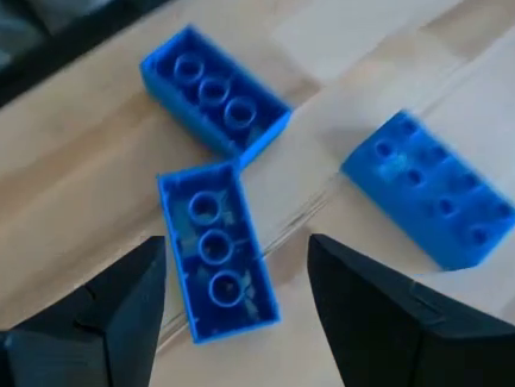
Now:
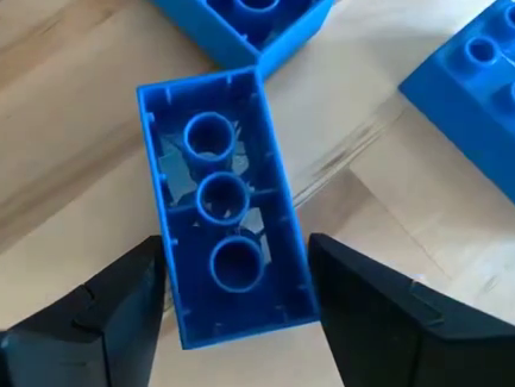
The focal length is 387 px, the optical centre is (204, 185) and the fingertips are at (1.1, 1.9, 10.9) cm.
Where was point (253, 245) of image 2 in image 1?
[236, 276]
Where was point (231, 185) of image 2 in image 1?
[220, 238]
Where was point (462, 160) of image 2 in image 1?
[385, 217]
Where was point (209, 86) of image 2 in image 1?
[204, 175]
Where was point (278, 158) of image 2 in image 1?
[250, 220]
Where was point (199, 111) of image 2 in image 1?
[198, 190]
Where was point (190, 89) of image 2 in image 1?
[191, 177]
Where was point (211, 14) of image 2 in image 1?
[209, 128]
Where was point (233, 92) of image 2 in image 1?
[221, 178]
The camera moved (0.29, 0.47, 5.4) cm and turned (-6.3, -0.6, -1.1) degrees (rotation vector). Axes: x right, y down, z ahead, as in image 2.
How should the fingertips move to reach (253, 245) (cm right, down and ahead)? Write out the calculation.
In image 1: (236, 276)
Lens distortion: small, but the parallax is too slight for a reliable depth
Estimated depth ≈ 9.1 cm
Right of the camera = (x − centre x) × depth / focal length = (253 − 204) × 9.1 / 387 = 1.2 cm
Down from the camera = (y − centre y) × depth / focal length = (245 − 185) × 9.1 / 387 = 1.4 cm
Offset = (right, down, depth) − fingertips = (1.2, 1.4, 9.1) − (1.1, 1.9, 10.9) = (0.1, -0.5, -1.8) cm
Is that point where the fingertips would close? maybe
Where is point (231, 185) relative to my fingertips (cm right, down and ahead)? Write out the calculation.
In image 1: (220, 238)
Lens distortion: small, but the parallax is too slight for a reliable depth
Estimated depth ≈ 9.4 cm
Right of the camera = (x − centre x) × depth / focal length = (231 − 204) × 9.4 / 387 = 0.7 cm
Down from the camera = (y − centre y) × depth / focal length = (185 − 185) × 9.4 / 387 = 0.0 cm
Offset = (right, down, depth) − fingertips = (0.7, 0.0, 9.4) − (1.1, 1.9, 10.9) = (-0.4, -1.9, -1.5) cm
Is that point where the fingertips would close? no
